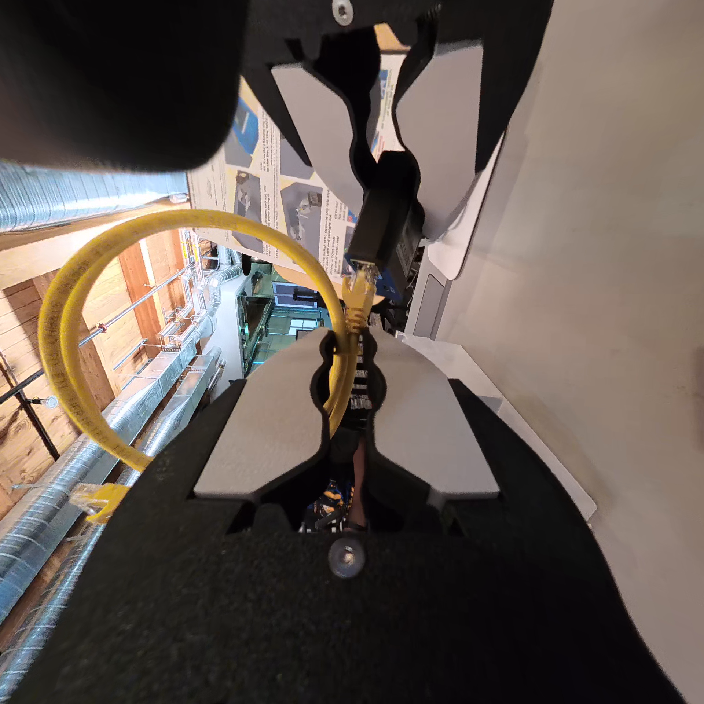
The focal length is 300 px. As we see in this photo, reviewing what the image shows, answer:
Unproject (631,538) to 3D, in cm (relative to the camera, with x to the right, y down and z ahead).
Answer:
(19.0, 12.7, 20.1)

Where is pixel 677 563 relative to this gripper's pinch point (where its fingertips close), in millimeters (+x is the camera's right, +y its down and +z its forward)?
(195, 135, 33)

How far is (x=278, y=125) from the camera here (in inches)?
4.75

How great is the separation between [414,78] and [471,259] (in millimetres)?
393

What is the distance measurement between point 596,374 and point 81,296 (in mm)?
321

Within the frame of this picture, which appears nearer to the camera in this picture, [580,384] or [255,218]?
[580,384]

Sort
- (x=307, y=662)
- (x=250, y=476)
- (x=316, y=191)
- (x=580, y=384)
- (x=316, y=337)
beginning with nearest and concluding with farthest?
1. (x=307, y=662)
2. (x=250, y=476)
3. (x=316, y=337)
4. (x=580, y=384)
5. (x=316, y=191)

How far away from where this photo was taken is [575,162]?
0.877 feet

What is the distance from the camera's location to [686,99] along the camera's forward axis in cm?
18.7

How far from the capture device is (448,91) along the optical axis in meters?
0.089

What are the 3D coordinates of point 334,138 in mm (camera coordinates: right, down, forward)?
(-7, -85, 118)

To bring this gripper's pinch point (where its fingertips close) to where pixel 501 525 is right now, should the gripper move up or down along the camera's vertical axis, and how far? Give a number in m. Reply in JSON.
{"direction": "down", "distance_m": 0.043}

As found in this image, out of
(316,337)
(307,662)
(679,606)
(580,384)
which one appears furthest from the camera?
(580,384)

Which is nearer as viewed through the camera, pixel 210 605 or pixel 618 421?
pixel 210 605

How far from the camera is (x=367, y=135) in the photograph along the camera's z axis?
140 millimetres

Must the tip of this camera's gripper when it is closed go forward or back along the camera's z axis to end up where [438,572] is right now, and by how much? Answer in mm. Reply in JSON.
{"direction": "back", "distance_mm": 96}

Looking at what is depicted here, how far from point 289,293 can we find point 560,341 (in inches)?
77.13

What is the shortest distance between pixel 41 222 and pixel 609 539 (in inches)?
112.25

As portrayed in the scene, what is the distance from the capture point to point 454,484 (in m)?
0.064

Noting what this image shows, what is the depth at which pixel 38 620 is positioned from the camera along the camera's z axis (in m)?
2.270

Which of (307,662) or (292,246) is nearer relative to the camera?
(307,662)

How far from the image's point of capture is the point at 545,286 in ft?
0.963

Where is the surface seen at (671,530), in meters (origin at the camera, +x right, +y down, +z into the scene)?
(0.194, 0.109, 0.180)

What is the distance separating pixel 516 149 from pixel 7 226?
252.6cm

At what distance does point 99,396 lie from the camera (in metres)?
3.371

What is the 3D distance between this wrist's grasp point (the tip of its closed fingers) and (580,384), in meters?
0.222

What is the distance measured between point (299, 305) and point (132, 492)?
2149 millimetres
